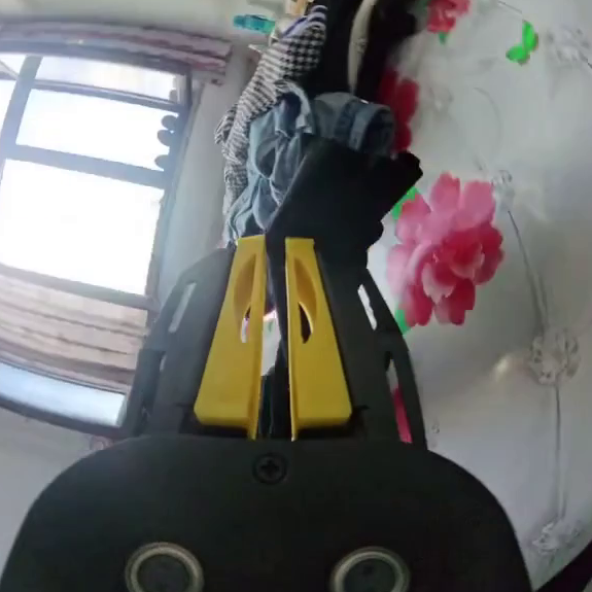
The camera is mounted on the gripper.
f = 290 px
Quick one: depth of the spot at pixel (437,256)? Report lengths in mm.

267 mm

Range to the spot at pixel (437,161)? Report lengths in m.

0.264 m

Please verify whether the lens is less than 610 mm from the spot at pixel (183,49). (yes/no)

No

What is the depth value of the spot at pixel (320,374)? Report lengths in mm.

73 mm

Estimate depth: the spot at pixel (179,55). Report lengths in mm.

1280 mm

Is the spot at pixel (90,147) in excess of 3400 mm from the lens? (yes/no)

No

